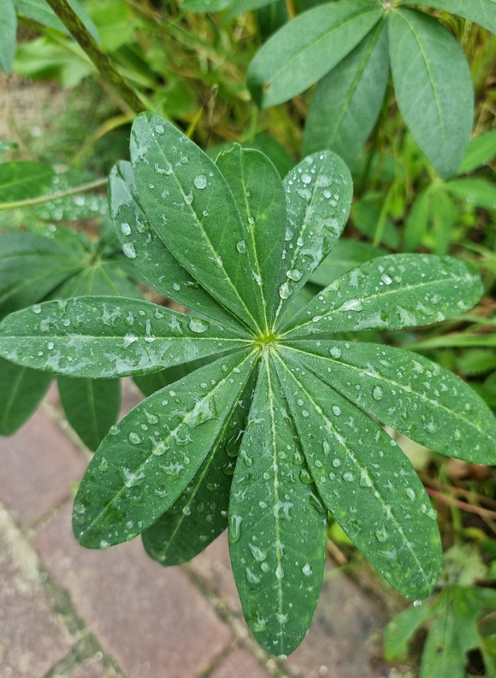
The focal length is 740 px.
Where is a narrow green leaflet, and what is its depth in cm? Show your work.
Position in the image: (275, 524)
Opposite edges: (265, 353), (283, 654)
Size in the image = √((283 − 265)² + (654 − 353)²) = 302 px
Physical size ≈ 8.0 cm
Distance = focal length × physical size / size in the image = 740 × 8.0 / 302 = 19.6 cm
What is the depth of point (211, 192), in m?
0.20
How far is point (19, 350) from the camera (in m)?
0.19
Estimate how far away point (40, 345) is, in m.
0.19
